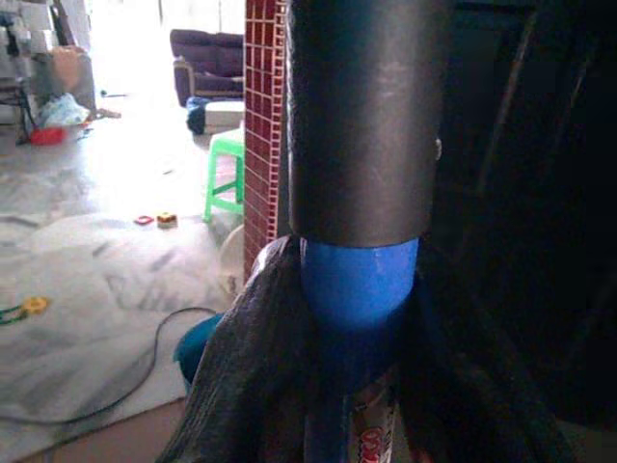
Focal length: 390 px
Depth comparison of pixel [362, 299] and pixel [254, 15]: the farther is pixel [254, 15].
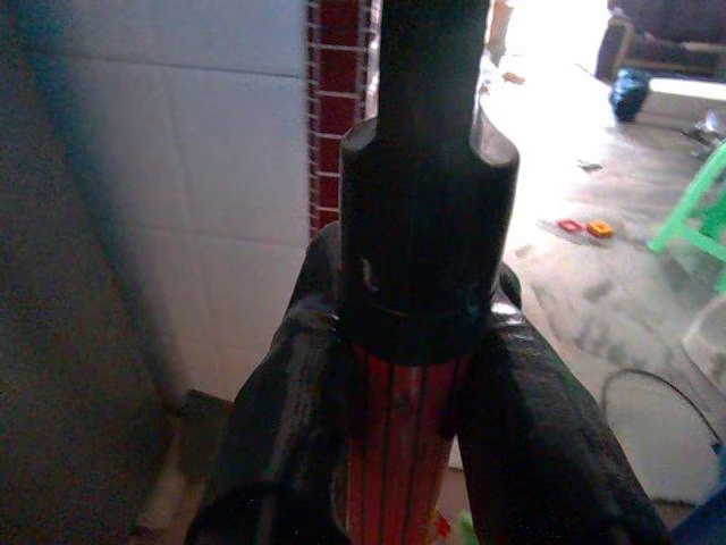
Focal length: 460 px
Depth comparison of pixel [309, 72] and pixel [190, 344]: the farther is pixel [190, 344].
